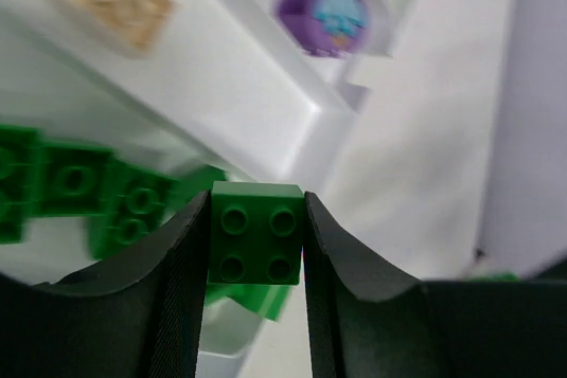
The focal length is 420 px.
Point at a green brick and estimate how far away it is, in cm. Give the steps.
Position in the image: (258, 217)
Endpoints: (255, 283), (259, 184)
Size in pixels = sqrt((259 - 255)^2 + (283 - 184)^2) = 99 px
True size ≈ 3.2 cm
Depth = focal length * true size / size in pixels = 420 * 3.2 / 99 = 13.6 cm
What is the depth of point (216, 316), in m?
0.284
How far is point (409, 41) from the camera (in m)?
0.412
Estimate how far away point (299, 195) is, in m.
0.136
